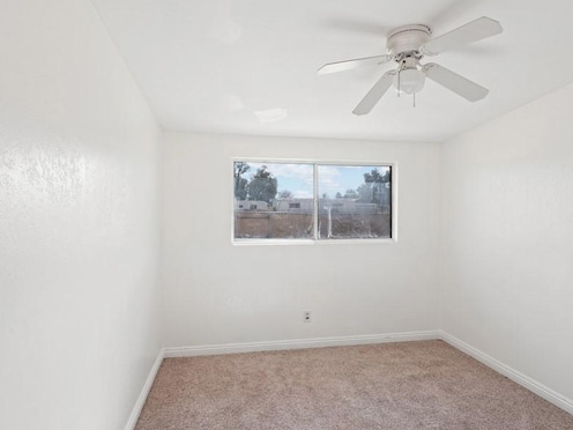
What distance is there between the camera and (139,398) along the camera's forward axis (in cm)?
274

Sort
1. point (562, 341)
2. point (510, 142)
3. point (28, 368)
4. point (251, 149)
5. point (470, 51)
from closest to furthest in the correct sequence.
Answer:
point (28, 368) → point (470, 51) → point (562, 341) → point (510, 142) → point (251, 149)

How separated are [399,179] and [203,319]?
246cm

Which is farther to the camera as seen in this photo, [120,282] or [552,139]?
[552,139]

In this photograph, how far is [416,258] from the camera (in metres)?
4.16

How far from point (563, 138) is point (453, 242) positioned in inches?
63.0

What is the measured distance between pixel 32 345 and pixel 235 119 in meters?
2.45

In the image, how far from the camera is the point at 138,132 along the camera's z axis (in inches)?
105

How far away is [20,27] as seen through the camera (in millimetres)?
1092

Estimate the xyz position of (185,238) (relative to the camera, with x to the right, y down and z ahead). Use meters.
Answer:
(-0.96, 0.23, 3.83)

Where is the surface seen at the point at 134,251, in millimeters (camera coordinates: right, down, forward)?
(-974, 235, 2595)

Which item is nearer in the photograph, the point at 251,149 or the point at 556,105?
the point at 556,105

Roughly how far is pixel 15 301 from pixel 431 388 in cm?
285

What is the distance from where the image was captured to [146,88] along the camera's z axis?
2.63 metres

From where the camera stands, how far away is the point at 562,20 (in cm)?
165

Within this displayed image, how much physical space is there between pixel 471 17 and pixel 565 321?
2.13m

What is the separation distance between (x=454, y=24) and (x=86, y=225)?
6.01 feet

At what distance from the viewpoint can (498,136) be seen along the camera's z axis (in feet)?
10.5

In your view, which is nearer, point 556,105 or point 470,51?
point 470,51

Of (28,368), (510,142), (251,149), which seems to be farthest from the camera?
(251,149)

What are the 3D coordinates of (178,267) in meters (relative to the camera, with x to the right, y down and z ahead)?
(-1.03, 0.50, 3.83)

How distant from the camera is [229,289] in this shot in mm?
3890

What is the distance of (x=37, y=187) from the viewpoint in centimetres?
121
